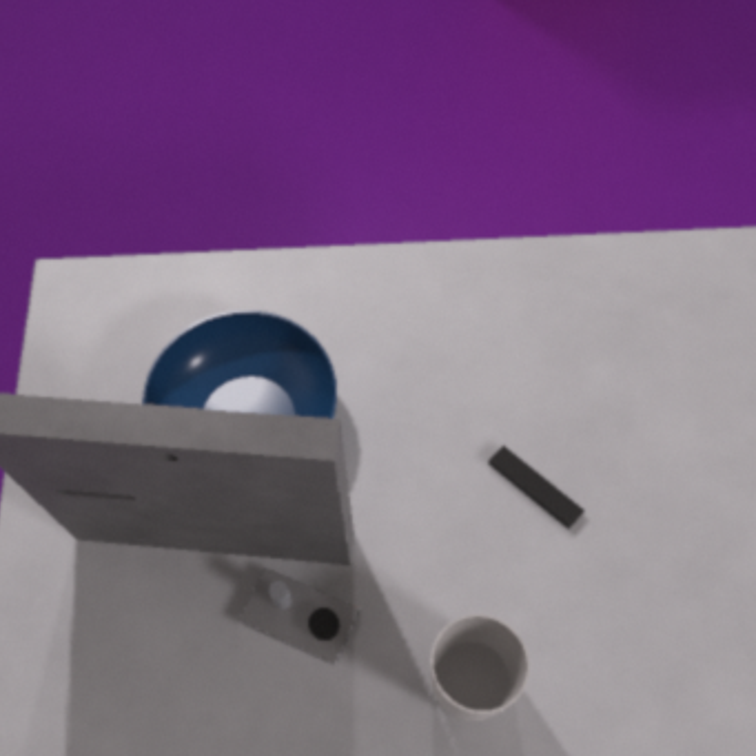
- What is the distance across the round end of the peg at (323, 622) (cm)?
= 2
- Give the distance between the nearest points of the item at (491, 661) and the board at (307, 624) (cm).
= 6
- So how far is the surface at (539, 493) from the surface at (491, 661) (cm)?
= 12
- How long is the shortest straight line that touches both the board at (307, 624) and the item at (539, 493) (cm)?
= 14
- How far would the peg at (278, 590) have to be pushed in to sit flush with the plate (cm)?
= 3
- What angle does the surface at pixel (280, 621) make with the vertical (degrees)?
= 89
